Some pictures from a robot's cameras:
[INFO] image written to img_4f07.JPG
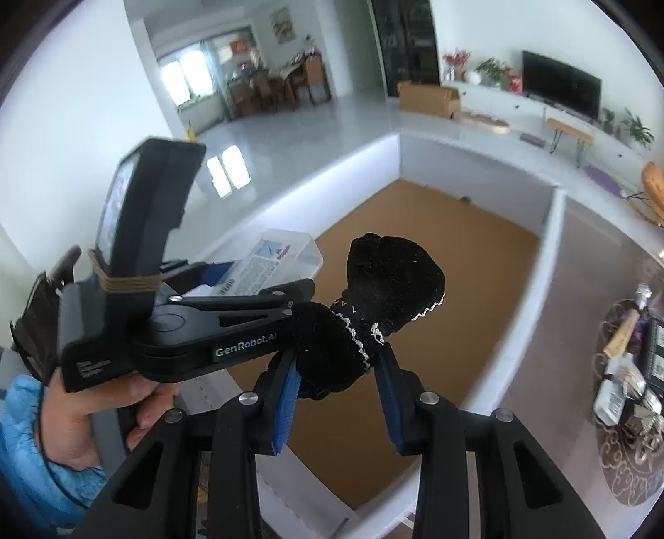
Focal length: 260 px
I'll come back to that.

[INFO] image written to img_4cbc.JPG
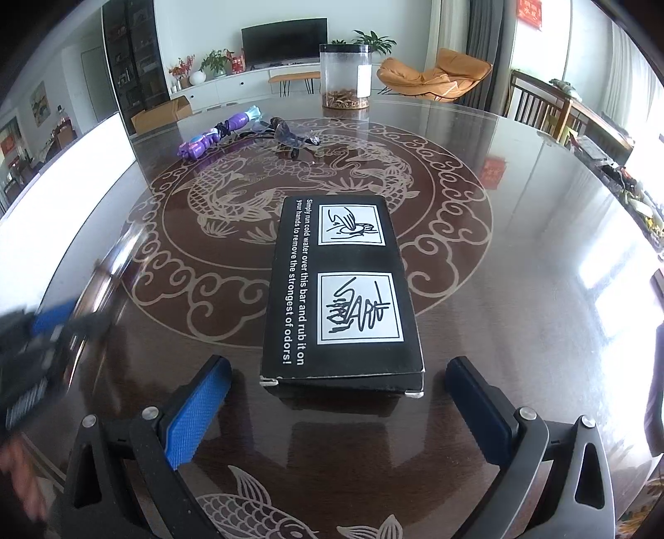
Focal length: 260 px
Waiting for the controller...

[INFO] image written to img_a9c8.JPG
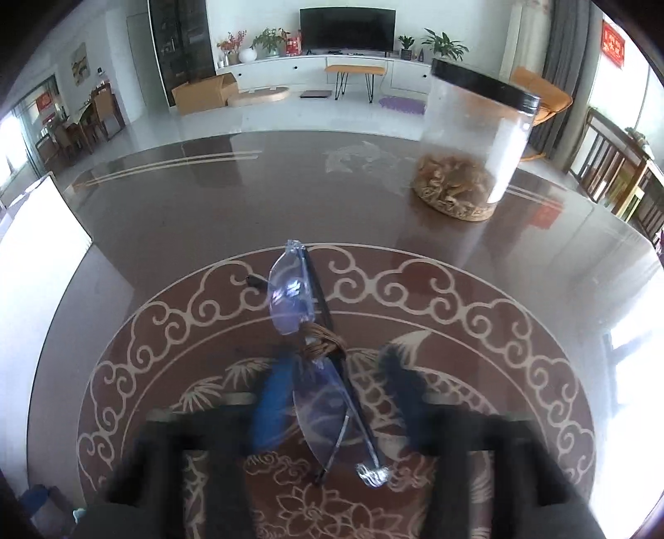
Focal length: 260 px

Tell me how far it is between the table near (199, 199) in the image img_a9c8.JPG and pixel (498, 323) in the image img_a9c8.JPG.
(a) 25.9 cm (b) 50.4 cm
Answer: (a) 25.9 cm
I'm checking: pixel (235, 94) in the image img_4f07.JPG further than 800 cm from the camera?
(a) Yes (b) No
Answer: (b) No
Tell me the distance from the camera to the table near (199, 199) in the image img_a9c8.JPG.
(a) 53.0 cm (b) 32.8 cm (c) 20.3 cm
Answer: (c) 20.3 cm
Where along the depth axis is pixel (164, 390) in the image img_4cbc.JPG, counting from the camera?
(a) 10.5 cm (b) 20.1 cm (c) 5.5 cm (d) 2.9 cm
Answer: (a) 10.5 cm
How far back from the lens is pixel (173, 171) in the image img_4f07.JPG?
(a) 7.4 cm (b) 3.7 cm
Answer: (a) 7.4 cm
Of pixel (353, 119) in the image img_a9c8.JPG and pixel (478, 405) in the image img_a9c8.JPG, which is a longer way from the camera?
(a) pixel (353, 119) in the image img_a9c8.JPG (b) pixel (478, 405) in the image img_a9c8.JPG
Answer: (a) pixel (353, 119) in the image img_a9c8.JPG
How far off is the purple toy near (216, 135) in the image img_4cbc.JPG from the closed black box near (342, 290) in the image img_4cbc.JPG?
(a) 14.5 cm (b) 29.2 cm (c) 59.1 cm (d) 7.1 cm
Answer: (b) 29.2 cm
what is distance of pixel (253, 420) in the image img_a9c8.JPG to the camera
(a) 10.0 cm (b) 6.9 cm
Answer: (b) 6.9 cm
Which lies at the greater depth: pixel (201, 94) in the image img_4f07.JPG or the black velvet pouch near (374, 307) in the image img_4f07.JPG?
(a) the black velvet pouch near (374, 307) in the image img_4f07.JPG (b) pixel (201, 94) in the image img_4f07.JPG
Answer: (b) pixel (201, 94) in the image img_4f07.JPG
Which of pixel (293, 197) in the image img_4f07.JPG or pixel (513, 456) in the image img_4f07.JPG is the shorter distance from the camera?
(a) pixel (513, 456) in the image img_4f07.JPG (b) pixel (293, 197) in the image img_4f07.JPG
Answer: (a) pixel (513, 456) in the image img_4f07.JPG
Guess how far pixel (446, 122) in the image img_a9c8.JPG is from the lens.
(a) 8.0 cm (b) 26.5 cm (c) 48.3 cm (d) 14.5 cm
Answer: (d) 14.5 cm
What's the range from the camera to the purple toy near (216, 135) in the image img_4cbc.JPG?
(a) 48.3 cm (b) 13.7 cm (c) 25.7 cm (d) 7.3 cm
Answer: (c) 25.7 cm
